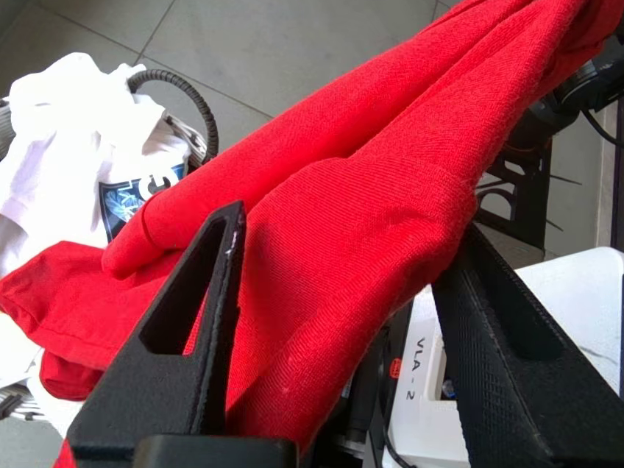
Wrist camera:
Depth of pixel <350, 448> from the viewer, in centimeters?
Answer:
56.4
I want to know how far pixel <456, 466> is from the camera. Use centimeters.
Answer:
38.0
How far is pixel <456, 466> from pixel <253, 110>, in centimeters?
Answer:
86.0
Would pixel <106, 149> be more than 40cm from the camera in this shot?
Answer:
Yes
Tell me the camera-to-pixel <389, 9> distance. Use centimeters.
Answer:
131.3
